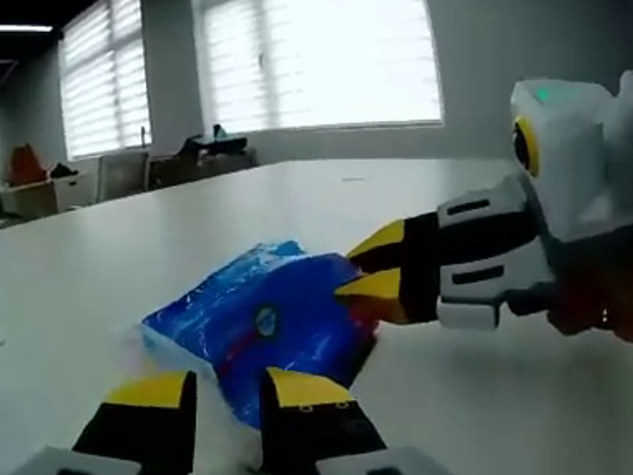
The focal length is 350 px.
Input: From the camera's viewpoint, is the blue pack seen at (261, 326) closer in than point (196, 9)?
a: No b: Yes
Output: b
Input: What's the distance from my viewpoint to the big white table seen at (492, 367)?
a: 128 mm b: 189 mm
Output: b
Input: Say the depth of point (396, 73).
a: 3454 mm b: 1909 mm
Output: b
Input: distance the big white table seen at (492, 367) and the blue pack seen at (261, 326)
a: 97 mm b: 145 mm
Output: b
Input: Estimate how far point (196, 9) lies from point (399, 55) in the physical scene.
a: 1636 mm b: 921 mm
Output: a
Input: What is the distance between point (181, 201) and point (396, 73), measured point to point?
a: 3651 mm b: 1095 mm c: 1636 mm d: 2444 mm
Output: c
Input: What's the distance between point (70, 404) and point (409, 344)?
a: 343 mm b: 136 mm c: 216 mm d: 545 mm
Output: c
